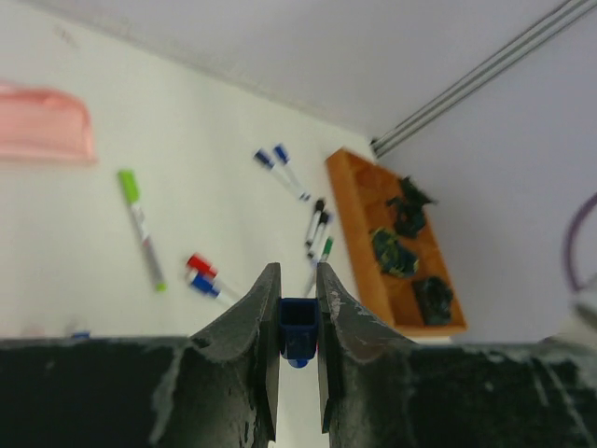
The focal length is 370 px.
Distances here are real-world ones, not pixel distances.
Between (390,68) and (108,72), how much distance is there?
0.51 m

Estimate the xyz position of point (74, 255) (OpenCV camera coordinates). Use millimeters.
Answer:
(-210, 29, 330)

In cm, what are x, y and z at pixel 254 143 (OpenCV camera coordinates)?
(-8.1, -12.9, 58.9)

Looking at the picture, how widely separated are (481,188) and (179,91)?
2.069 feet

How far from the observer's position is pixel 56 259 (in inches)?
12.51

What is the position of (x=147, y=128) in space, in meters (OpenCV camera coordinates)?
(-0.196, -0.119, 0.453)

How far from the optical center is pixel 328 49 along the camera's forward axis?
24.63 inches

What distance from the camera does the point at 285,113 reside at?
699 millimetres

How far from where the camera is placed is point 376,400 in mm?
43

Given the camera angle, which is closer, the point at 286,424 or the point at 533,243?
the point at 286,424

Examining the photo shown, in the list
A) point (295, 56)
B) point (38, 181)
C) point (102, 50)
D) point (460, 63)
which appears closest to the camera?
point (38, 181)

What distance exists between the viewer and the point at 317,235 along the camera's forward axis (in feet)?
1.91

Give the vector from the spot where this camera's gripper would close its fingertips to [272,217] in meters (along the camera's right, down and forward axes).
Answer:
(-0.044, -0.027, 0.390)

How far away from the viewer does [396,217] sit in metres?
0.69

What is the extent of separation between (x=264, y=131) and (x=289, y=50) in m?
0.14

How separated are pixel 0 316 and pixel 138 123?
262mm

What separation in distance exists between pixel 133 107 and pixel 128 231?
0.569 feet

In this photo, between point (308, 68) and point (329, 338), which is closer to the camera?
point (329, 338)

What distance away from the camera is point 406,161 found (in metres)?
0.91

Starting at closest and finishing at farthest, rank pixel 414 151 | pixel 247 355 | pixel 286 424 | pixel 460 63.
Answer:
pixel 247 355
pixel 286 424
pixel 460 63
pixel 414 151

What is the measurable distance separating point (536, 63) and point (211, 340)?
88.4 cm

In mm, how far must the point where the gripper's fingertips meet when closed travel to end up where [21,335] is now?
261

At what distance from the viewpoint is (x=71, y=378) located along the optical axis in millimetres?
32

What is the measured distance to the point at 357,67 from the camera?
687 mm

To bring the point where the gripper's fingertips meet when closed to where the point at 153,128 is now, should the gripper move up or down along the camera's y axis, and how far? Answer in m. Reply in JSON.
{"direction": "up", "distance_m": 0.139}

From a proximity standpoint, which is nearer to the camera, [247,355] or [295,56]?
[247,355]

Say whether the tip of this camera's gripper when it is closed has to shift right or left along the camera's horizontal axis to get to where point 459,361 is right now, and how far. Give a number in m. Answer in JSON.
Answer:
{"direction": "right", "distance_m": 0.017}
